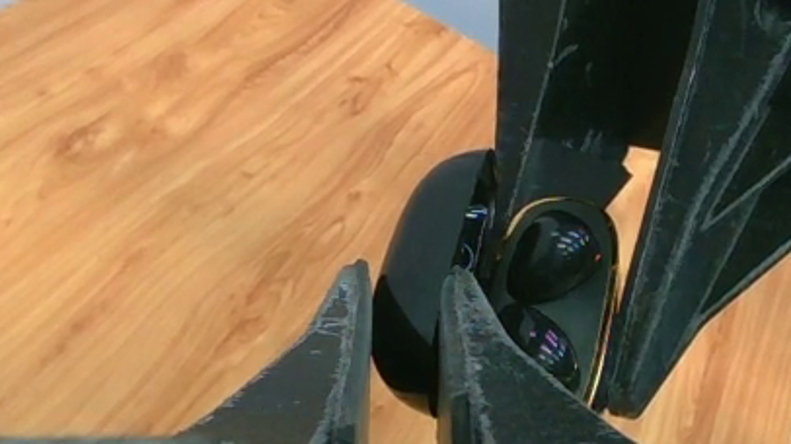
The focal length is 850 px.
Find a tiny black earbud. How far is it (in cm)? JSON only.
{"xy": [554, 265], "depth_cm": 15.7}
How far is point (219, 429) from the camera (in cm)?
8.0
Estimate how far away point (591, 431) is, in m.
0.082
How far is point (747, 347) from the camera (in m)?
0.660
